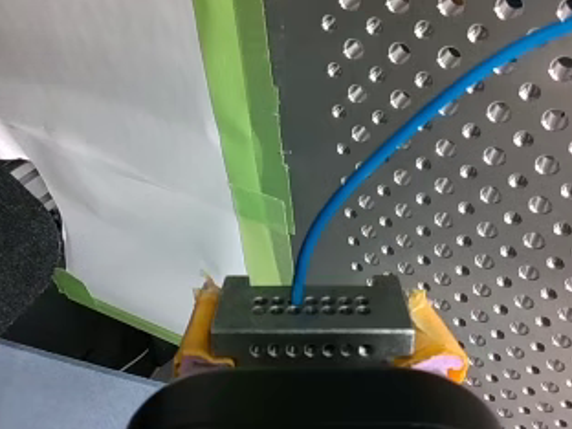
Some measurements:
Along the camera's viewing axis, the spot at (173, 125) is 33.1cm out.
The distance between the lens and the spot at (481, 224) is 25.0cm.
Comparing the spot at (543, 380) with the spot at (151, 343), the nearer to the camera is the spot at (543, 380).
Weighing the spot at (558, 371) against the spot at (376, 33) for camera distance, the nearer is the spot at (376, 33).
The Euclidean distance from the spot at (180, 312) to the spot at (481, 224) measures 31.7cm.
